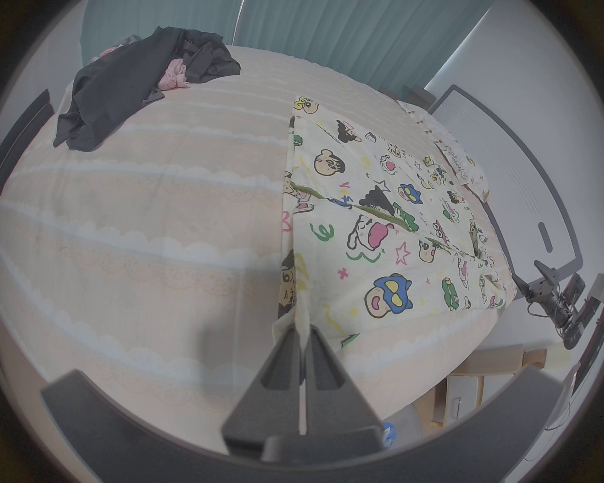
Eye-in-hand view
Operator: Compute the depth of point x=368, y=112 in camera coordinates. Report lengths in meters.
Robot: 0.395 meters
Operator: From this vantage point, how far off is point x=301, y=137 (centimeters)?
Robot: 19.1 centimeters
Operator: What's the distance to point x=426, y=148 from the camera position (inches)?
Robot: 18.6 inches
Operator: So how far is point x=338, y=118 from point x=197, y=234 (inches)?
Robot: 11.7 inches
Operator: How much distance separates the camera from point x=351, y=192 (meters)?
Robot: 0.172 meters
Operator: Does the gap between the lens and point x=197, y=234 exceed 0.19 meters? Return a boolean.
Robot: false
